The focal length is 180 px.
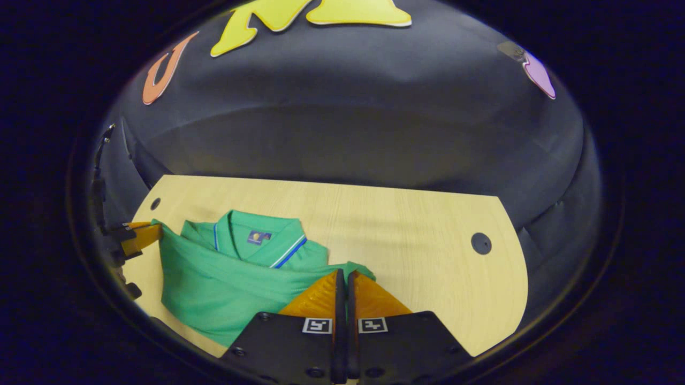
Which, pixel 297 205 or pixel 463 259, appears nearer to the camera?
pixel 463 259

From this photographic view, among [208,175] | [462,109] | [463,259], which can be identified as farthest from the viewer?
[208,175]

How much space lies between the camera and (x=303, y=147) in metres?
0.302

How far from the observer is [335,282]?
0.117 meters

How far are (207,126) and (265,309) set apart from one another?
40.1 centimetres

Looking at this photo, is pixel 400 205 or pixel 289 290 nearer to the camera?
pixel 289 290

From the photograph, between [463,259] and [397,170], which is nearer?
[463,259]

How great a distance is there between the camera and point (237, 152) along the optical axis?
31.5 cm

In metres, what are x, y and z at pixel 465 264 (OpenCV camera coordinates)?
(0.207, 0.129, 0.217)

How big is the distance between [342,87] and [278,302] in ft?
1.156

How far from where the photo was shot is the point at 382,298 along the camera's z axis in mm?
93

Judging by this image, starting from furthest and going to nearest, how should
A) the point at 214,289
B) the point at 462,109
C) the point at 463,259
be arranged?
the point at 463,259, the point at 462,109, the point at 214,289

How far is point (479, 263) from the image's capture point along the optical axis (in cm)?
21.2

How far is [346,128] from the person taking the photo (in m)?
0.264

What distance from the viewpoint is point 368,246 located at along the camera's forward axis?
10.16 inches

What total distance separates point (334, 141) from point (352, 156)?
4.9 cm

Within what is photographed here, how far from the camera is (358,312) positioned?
0.255ft

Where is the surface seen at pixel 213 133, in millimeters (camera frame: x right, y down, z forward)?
(-282, -157, 269)

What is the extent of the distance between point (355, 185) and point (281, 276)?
0.247 meters

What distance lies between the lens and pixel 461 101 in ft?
0.611

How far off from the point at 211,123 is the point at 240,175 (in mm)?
171

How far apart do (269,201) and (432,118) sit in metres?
0.345

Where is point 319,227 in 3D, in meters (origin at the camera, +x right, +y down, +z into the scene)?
(-0.040, 0.057, 0.285)
